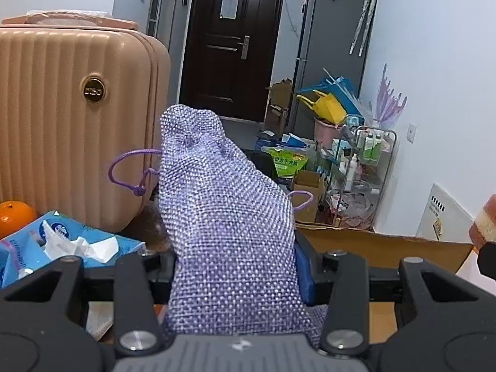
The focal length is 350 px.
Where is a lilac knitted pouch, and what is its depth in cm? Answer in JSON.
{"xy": [227, 218], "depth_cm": 12.0}
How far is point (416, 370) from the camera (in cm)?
4.7
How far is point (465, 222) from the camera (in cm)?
104.4
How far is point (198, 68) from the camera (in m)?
4.67
